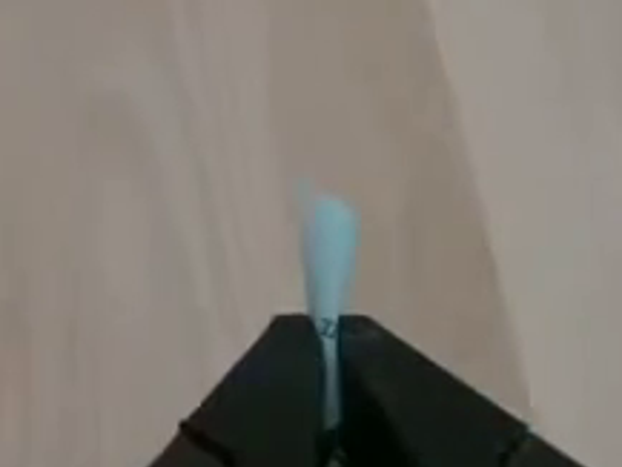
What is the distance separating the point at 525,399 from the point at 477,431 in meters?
0.137

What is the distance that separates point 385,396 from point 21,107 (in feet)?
0.525

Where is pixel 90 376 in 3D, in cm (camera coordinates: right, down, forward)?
(-4.7, 3.0, 19.2)

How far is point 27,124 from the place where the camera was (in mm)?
215

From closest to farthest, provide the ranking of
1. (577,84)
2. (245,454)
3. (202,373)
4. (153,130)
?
(245,454)
(202,373)
(153,130)
(577,84)

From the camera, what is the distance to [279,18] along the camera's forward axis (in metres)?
0.242

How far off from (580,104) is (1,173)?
0.484 ft

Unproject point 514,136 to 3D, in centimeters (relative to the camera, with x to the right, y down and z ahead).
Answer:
(5.1, -2.5, 23.8)

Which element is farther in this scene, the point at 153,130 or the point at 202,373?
the point at 153,130

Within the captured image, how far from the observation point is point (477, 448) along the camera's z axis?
73mm

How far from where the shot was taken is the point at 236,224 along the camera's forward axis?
0.213m

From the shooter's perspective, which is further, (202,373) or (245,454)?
(202,373)

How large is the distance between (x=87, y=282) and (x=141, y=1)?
80mm

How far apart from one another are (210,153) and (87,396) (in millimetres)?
65

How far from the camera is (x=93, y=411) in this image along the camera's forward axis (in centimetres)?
18.9

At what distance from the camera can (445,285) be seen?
0.711 feet

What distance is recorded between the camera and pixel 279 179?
221 mm

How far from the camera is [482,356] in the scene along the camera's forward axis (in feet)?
0.691

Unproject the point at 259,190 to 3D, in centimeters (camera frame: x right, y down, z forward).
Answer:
(-1.3, -1.0, 21.9)

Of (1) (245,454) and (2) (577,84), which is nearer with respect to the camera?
(1) (245,454)

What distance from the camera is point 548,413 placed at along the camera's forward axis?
0.208 meters

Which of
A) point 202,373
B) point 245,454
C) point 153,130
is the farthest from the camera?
point 153,130

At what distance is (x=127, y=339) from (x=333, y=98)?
0.081 m
